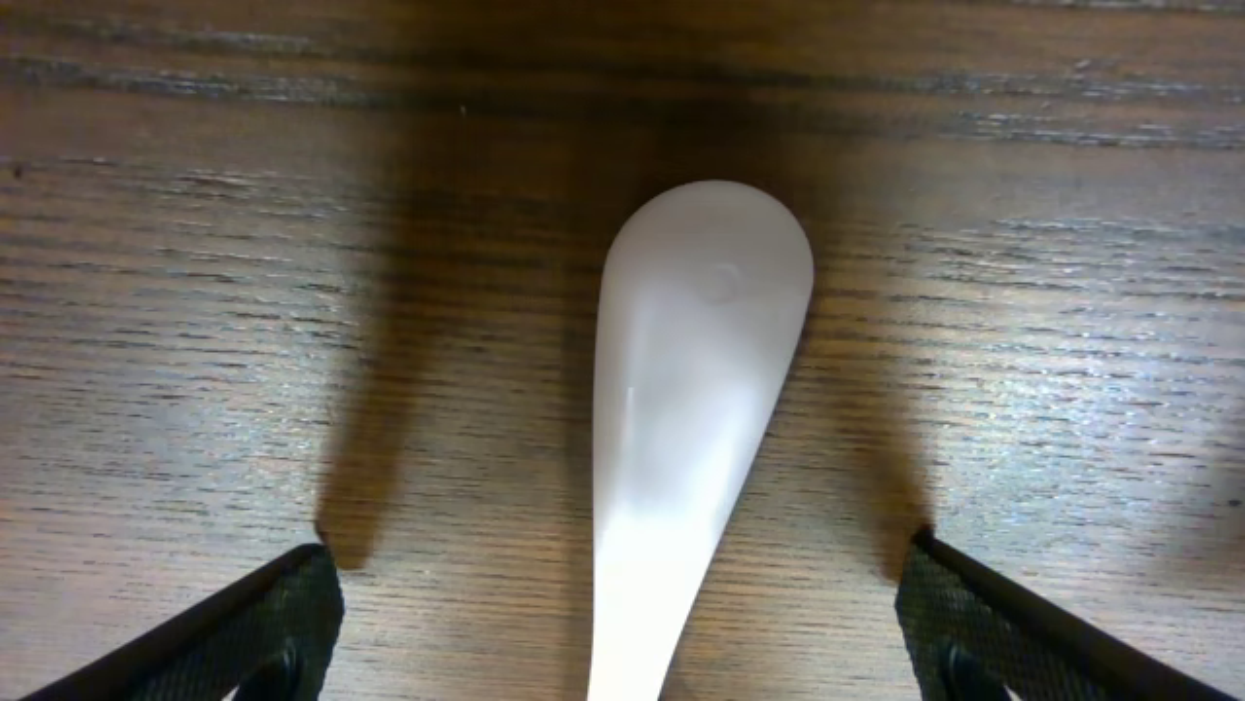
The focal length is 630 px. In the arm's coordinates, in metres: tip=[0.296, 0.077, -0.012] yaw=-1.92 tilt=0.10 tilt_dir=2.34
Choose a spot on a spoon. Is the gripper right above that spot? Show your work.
Spoon: at (707, 283)
Where the gripper would land: (618, 575)
Gap right in the image: about 0.009 m
Gap up in the image: about 0.051 m
Image right, in the arm's axes = (cos(yaw), sin(yaw)) = (cos(-1.92), sin(-1.92)) = (-0.342, -0.940)
Image up, in the arm's axes = (-sin(yaw), cos(yaw)) = (0.940, -0.342)
Move = gap right * image right + gap up * image up = 0.009 * (-0.342, -0.940) + 0.051 * (0.940, -0.342) = (0.045, -0.026) m
Goal = tip + move = (0.296, 0.077) + (0.045, -0.026) = (0.341, 0.051) m
Length of the move = sqrt(0.045^2 + (-0.026)^2) = 0.052 m
Lined up (within 0.02 m)? 0.052 >= 0.02, so no
